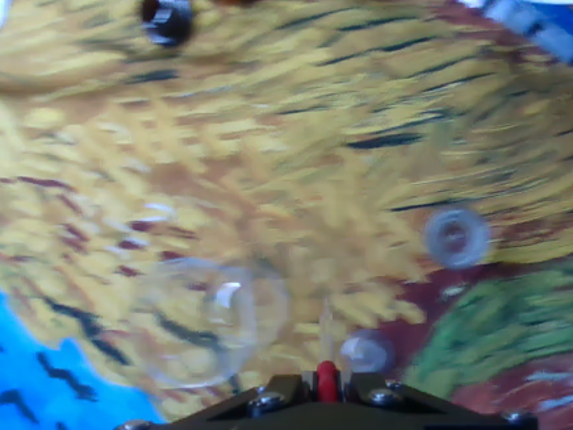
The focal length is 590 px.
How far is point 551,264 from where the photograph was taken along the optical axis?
441 mm

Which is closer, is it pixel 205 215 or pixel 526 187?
pixel 526 187

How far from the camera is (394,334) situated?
469 millimetres

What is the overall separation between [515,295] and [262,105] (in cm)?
25.6

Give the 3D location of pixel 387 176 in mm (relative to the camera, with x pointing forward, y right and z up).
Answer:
(475, 81, 31)

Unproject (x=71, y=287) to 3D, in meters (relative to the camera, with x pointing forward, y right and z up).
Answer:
(0.542, -0.188, -0.064)

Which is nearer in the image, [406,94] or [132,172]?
[406,94]

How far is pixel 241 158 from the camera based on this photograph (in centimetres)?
50.6

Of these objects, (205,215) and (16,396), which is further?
(16,396)

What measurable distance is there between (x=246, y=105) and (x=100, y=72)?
5.39 inches

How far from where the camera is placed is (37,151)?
1.820 feet

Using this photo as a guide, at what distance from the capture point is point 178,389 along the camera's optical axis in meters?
0.514

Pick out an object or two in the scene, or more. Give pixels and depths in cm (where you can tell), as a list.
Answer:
- round glass beaker [208, 320]
- red bulb [326, 376]
- painted cloth [464, 132]: 46.0 cm

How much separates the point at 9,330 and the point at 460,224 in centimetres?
40.7

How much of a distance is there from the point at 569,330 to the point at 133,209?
37.1 cm

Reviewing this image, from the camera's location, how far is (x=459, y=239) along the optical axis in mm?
458

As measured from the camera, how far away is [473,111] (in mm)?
458

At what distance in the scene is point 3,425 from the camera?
55.5 cm
